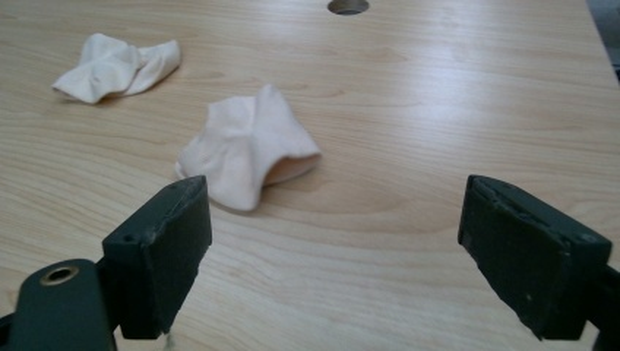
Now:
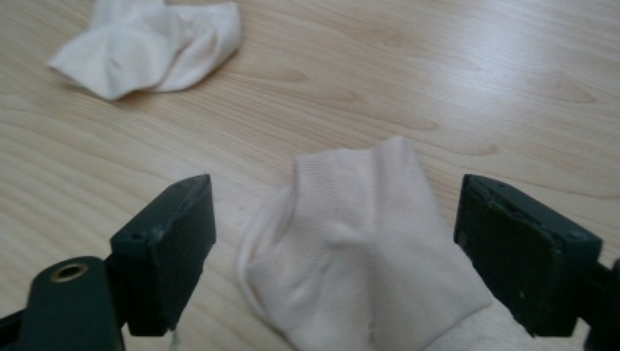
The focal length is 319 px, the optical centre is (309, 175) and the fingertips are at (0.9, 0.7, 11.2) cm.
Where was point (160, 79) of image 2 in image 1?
[126, 87]
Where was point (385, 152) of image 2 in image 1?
[260, 95]
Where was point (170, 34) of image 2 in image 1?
[132, 61]
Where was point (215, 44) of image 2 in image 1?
[161, 63]
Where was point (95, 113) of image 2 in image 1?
[84, 112]
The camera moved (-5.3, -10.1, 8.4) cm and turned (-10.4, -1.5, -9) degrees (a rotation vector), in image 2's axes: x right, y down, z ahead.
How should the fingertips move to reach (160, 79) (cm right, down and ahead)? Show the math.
Same point in image 1: (126, 87)
Lens distortion: small
Without the rotation = (126, 87) rotated by (10.4, 1.5, 9) degrees = (145, -7)
Parallax in y = -7 − 79 = -86 px
Pixels from centre = -7 − 175 = -182 px
Depth = (focal length × move down − pixels from centre × move ahead) ÷ parallax = (319 × (-10.1) − (-182) × 8.4) ÷ (-86) = (-3221.9 − (-1528.8)) ÷ (-86) = -1693.1 ÷ (-86) = 19.7 cm
Right of the camera = (x − centre x) × depth ÷ focal length = (160 − 309) × 19.7 ÷ 319 = -9.2 cm
Down from the camera = (y − centre y) × depth ÷ focal length = (79 − 175) × 19.7 ÷ 319 = -5.9 cm
From the fingertips = (right, down, depth) − fingertips = (-9.2, -5.9, 19.7) − (0.9, 0.7, 11.2) = (-10.1, -6.6, 8.5) cm
Between the fingers? no
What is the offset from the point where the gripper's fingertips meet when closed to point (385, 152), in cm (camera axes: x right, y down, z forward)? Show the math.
Same point in image 1: (260, 95)
Lens distortion: small
Without the rotation = (260, 95) rotated by (10.4, 1.5, 9) degrees = (284, 24)
Parallax in y = 24 − 152 = -128 px
Pixels from centre = 24 − 175 = -151 px
Depth = (focal length × move down − pixels from centre × move ahead) ÷ parallax = (319 × (-10.1) − (-151) × 8.4) ÷ (-128) = (-3221.9 − (-1268.4)) ÷ (-128) = -1953.5 ÷ (-128) = 15.3 cm
Right of the camera = (x − centre x) × depth ÷ focal length = (385 − 309) × 15.3 ÷ 319 = 3.6 cm
Down from the camera = (y − centre y) × depth ÷ focal length = (152 − 175) × 15.3 ÷ 319 = -1.1 cm
From the fingertips = (right, down, depth) − fingertips = (3.6, -1.1, 15.3) − (0.9, 0.7, 11.2) = (2.7, -1.8, 4.1) cm
Between the fingers? no
